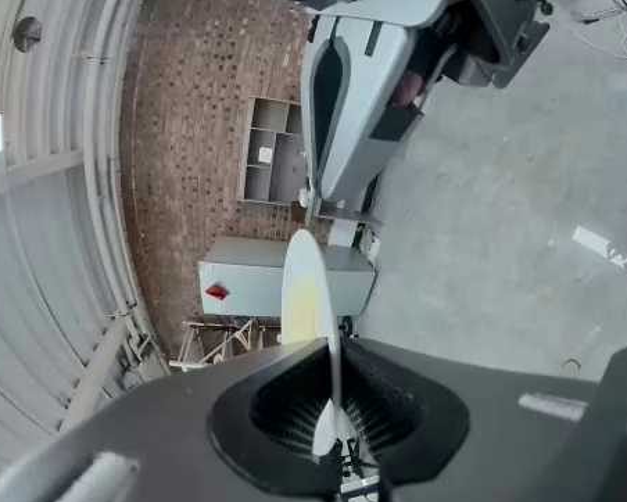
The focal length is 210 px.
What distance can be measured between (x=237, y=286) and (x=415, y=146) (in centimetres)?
179.1

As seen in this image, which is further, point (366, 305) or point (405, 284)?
point (366, 305)

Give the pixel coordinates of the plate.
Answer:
[305, 294]

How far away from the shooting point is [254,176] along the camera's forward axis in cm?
175.9

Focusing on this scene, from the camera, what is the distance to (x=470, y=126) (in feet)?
2.91

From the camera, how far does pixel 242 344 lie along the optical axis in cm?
249.4

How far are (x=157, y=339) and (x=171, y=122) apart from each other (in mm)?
2739

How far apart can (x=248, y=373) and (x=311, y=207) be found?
1.64 meters

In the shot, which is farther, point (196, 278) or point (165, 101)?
point (196, 278)

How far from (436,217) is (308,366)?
55.43 inches

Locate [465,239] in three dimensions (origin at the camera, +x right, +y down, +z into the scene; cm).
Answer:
(82.9, -5.6, 97.8)

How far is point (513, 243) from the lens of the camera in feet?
2.28

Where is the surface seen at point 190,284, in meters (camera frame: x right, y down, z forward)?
(-1.384, 0.392, 2.213)

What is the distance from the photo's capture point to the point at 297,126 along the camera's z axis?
161.8cm

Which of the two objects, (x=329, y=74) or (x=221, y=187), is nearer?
(x=329, y=74)

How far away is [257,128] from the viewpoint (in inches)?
61.80

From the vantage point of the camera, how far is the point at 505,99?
0.64 metres

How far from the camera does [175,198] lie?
175.8 centimetres
